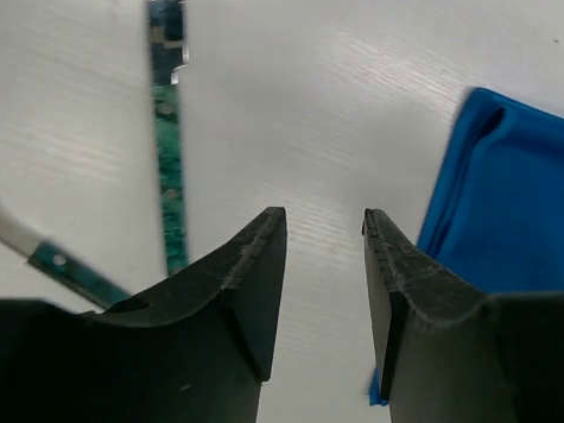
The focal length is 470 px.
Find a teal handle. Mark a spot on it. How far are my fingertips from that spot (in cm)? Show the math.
Where the fingertips would meet: at (324, 216), depth ≈ 14.9 cm
Teal handle: at (48, 259), depth ≈ 24.4 cm
Ahead = object depth − fingertip depth = 24.4 − 14.9 = 9.5 cm
Right of the fingertips ≈ -15.0 cm
Down from the fingertips ≈ 3.3 cm
Distance = √(ahead² + right² + down²) = √(9.5² + (-15.0)² + 3.3²) = 18.1 cm
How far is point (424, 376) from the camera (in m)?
0.050
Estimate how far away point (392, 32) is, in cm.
26.5
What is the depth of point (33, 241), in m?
0.239
